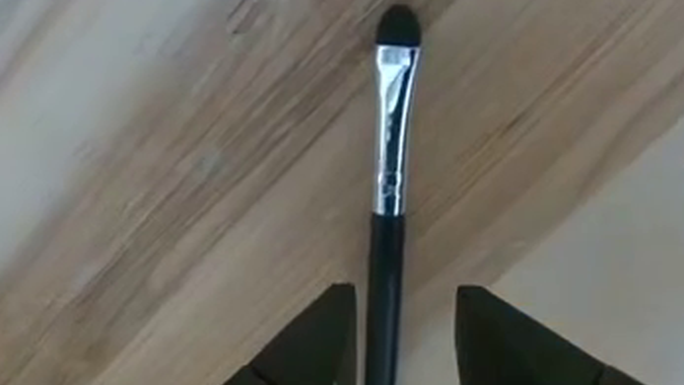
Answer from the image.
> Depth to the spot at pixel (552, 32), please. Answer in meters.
around 0.112 meters
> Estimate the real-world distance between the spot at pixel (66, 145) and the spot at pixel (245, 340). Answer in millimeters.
around 54 millimeters
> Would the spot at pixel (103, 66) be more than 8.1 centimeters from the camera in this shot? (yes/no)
yes
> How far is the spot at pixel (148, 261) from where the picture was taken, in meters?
around 0.132 meters
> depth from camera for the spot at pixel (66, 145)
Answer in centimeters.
around 12.5 centimeters
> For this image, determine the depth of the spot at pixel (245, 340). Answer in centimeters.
around 13.6 centimeters
